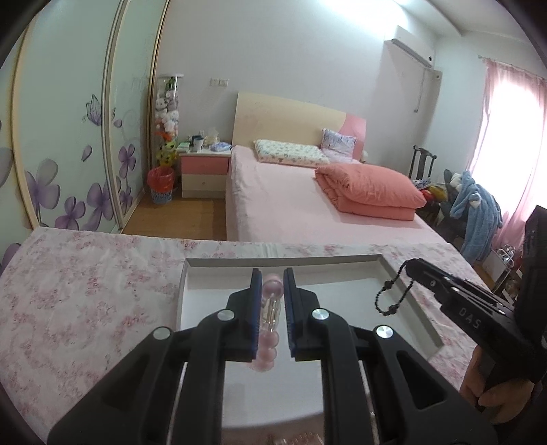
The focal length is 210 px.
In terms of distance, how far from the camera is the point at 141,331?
188 mm

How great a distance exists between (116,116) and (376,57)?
271.8 centimetres

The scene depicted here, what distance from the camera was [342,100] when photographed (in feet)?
6.463

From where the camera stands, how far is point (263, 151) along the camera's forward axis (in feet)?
5.578

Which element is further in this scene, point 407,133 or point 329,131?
point 407,133

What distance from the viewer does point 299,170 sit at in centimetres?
169.3

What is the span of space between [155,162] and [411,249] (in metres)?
2.224

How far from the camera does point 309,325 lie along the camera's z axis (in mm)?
75

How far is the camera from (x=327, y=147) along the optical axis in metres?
2.065

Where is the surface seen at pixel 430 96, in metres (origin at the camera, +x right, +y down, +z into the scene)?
(2.319, -1.867, 1.999)

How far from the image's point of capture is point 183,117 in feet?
5.810

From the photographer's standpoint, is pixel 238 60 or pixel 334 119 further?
pixel 334 119

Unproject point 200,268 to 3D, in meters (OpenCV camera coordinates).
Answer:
(-0.098, 0.061, 0.269)

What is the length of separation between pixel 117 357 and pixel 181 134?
2145 millimetres

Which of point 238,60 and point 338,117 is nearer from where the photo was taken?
point 238,60

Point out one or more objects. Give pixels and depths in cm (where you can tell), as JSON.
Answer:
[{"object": "pink bead bracelet", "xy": [269, 318]}, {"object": "shallow white tray", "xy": [198, 301], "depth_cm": 24.4}, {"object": "red bin", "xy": [160, 185], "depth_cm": 163.7}, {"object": "folded quilt", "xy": [369, 191], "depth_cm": 113.5}, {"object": "nightstand", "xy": [204, 170], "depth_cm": 178.6}, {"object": "pink bed", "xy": [307, 198], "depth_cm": 128.7}]

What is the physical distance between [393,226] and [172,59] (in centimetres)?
238.4

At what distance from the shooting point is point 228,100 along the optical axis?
70.32 inches
